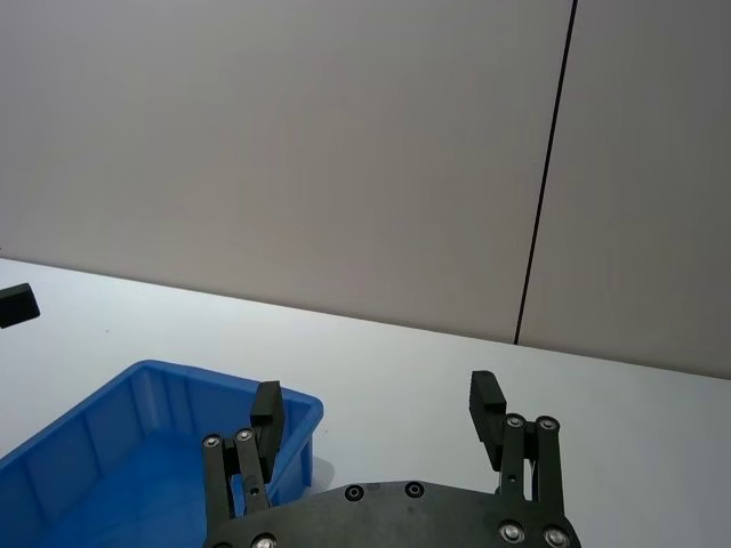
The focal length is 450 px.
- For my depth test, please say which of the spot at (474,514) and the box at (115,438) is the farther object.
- the box at (115,438)
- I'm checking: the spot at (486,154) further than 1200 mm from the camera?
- no
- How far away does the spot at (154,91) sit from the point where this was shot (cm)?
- approx. 58.3 cm
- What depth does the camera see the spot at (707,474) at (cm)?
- approx. 38.7 cm
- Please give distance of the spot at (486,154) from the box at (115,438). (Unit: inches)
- approx. 18.0 in
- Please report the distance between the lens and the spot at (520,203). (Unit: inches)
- approx. 20.1 in
